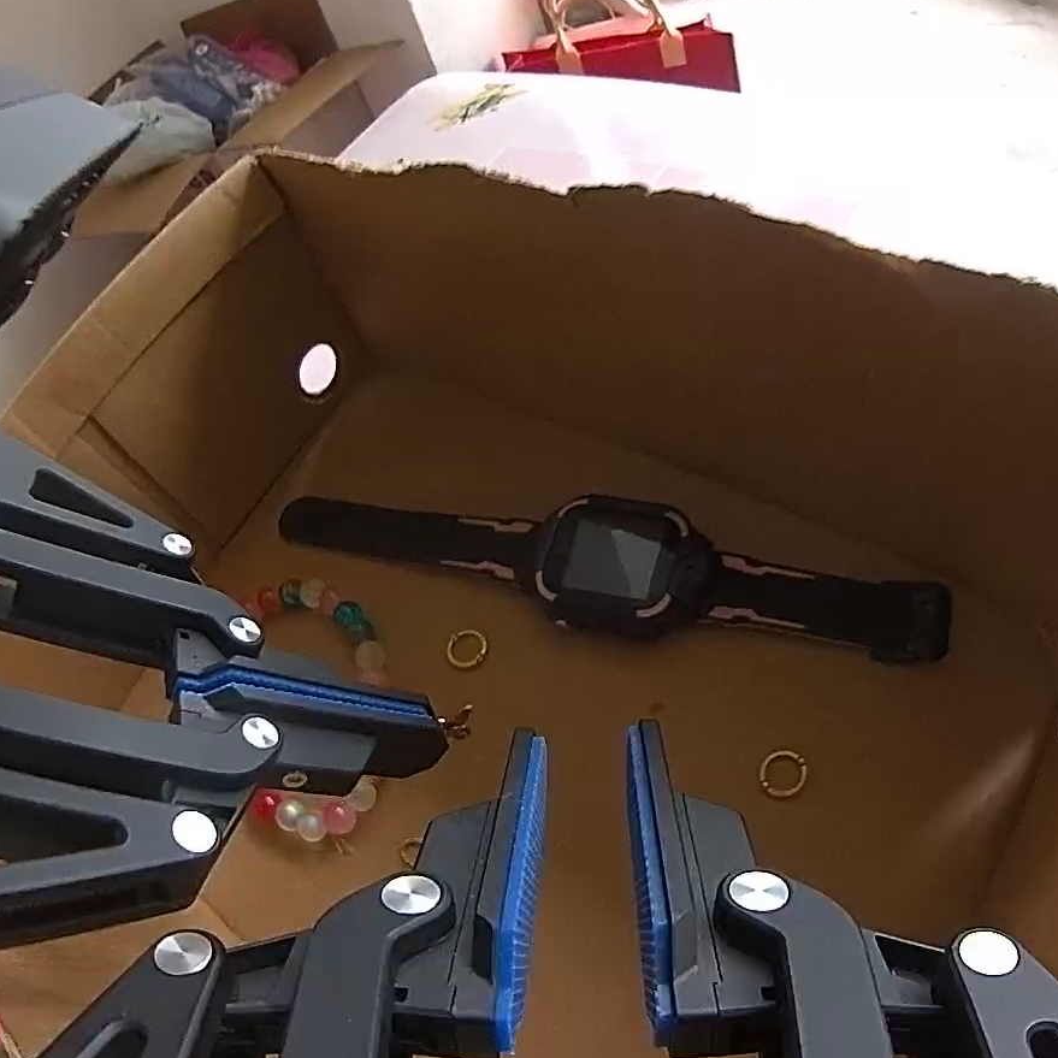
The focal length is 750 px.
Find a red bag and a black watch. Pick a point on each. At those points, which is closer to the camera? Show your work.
Red bag: pixel (643, 43), depth ≈ 84.5 cm
Black watch: pixel (616, 566), depth ≈ 21.8 cm
Compare the depths: 21.8 < 84.5
Answer: black watch
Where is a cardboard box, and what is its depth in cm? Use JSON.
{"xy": [282, 11], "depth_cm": 80.2}
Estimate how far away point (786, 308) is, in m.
0.162
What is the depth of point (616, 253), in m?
0.176
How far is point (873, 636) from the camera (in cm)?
19.9
